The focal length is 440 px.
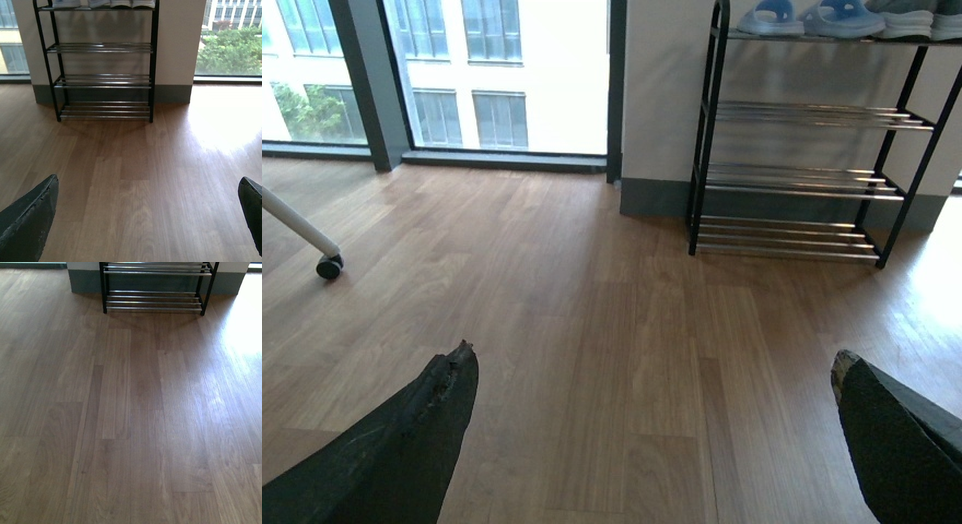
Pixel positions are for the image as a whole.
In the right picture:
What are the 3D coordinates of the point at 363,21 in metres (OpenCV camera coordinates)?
(-0.803, -0.802, 1.404)

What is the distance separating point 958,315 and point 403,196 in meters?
1.540

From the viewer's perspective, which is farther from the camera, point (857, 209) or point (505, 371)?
point (857, 209)

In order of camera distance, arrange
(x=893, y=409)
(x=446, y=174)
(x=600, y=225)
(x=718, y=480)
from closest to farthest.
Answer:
(x=893, y=409) < (x=718, y=480) < (x=600, y=225) < (x=446, y=174)

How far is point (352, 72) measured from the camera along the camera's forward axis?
1.454m

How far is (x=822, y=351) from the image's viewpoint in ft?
2.701

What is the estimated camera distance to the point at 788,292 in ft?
3.205

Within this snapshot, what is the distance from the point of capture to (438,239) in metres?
1.179

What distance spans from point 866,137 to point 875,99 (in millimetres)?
101

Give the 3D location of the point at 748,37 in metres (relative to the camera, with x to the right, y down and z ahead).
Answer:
(0.276, -0.461, 0.866)

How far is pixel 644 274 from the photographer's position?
1036 millimetres

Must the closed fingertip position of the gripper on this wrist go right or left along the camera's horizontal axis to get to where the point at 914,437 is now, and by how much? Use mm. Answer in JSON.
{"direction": "right", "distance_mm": 43}

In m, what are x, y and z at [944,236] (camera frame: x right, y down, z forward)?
(0.919, -0.086, 1.188)

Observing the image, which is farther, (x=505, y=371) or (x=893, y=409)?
(x=505, y=371)

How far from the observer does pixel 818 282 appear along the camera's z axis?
1008mm

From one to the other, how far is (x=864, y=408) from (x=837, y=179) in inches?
48.75

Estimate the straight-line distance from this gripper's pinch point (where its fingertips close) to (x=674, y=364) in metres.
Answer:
0.717

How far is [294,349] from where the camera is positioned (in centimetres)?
81.4

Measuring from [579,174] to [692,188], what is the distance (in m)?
0.506

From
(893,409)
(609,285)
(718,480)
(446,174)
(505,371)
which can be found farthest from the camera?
(446,174)

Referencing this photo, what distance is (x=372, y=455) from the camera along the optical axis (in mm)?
65

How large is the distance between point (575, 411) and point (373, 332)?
17.80 inches

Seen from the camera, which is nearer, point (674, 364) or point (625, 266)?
point (674, 364)

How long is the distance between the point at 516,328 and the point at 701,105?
0.715 m

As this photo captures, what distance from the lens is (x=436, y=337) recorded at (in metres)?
0.846

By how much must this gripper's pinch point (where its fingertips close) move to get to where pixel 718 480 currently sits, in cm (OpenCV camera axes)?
(14.2, 27.7, 50.7)

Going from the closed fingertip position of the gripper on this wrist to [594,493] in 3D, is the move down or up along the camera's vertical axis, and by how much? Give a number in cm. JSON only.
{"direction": "down", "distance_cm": 28.7}
